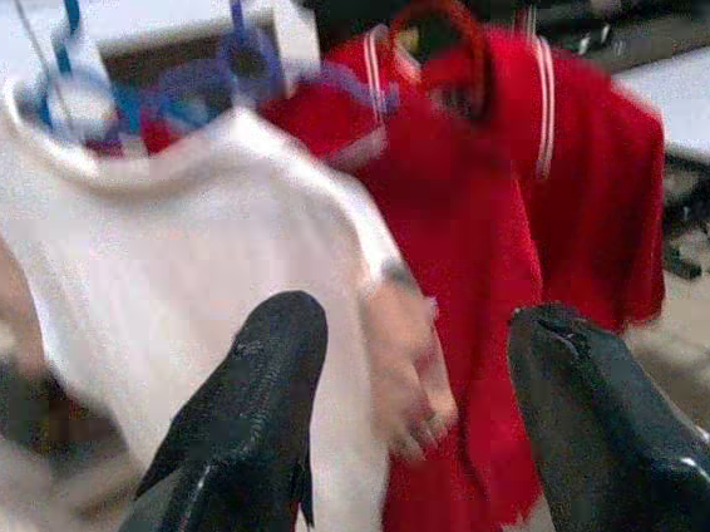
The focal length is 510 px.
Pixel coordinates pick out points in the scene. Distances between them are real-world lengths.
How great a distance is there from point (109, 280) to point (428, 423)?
24.5 cm

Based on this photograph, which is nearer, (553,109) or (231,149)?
(231,149)

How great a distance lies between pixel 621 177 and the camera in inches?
15.58

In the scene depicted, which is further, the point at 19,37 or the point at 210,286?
the point at 19,37

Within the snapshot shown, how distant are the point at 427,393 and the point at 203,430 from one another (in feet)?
0.917

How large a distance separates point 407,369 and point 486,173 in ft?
0.439

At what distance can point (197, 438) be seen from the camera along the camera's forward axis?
0.205 ft

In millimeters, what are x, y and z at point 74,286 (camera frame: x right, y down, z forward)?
(-208, 16, 386)

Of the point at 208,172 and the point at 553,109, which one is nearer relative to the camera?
the point at 208,172

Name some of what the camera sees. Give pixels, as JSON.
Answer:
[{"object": "blue plastic hanger", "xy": [238, 67]}]

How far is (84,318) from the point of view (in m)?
0.404

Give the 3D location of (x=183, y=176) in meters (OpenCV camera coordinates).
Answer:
(-0.094, -0.049, 0.286)

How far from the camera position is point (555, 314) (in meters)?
0.085

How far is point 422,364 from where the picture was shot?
12.54 inches

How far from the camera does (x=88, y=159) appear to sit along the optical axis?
30.5cm

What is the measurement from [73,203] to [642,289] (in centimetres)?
45.0

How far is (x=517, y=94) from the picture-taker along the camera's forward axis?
0.373m

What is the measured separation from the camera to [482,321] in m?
0.382
